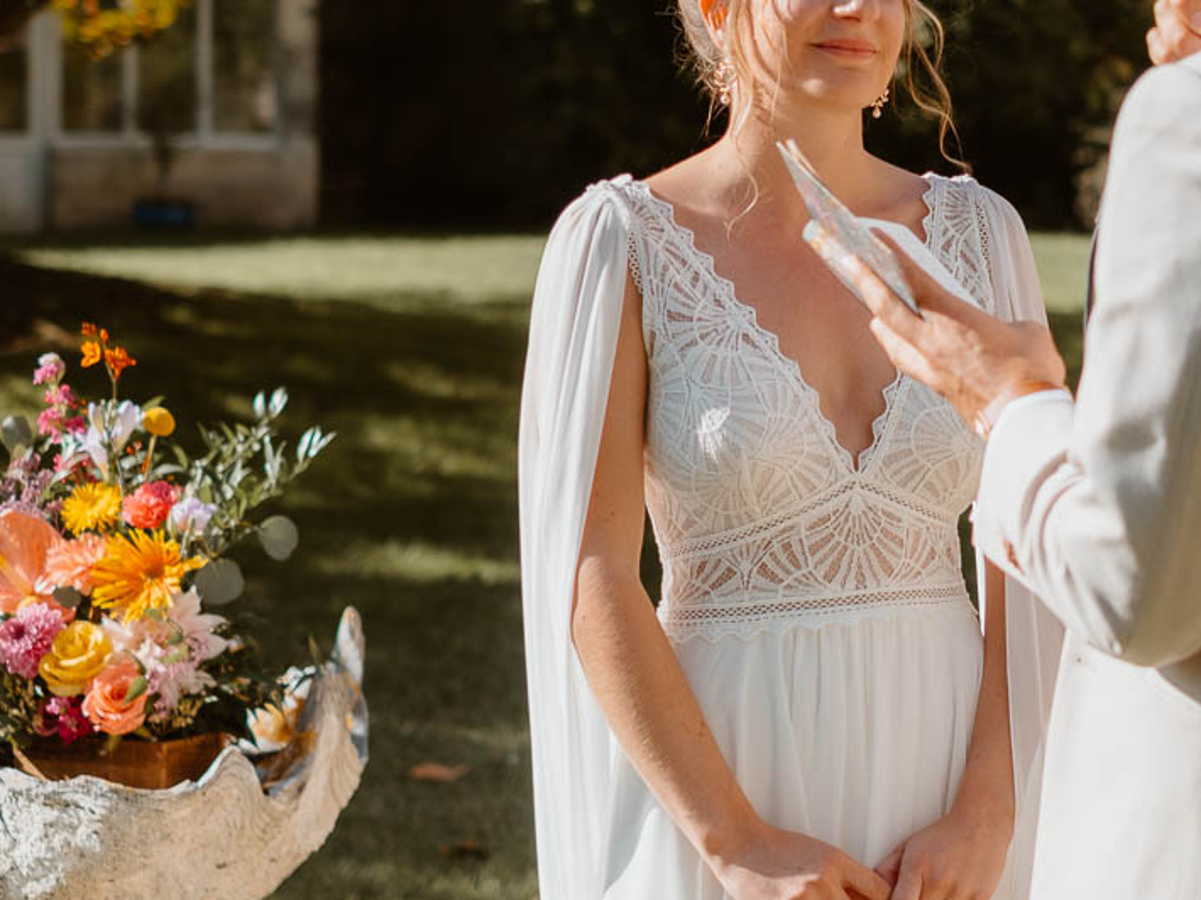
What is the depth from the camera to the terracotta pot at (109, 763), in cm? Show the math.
Edge pixels: (14, 756), (223, 748)
Actual size across the line of sight ≈ 32.3 cm
Size in pixels = sqrt((223 - 14)^2 + (756 - 748)^2) = 209 px
Focal length ≈ 2210 px
Depth = focal length * actual size / size in pixels = 2210 * 32.3 / 209 = 341.5 cm
